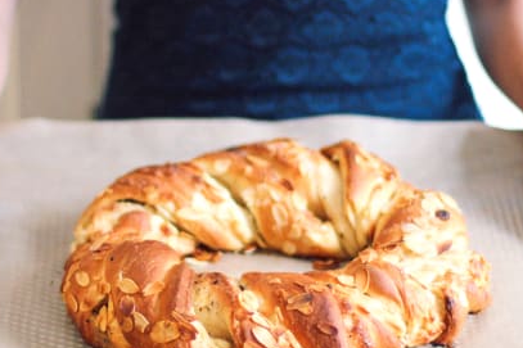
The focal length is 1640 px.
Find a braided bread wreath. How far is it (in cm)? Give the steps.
Pixel: (270, 308)
Endpoints: (66, 274), (486, 262)
Size in pixels = sqrt((486 - 66)^2 + (274 - 262)^2) = 420 px
Physical size ≈ 23.1 cm
Distance from the camera = focal length * physical size / size in pixels = 1640 * 23.1 / 420 = 90.2 cm
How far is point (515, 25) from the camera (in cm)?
109.2
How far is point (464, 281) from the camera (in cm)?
91.3
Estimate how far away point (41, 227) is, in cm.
101.3
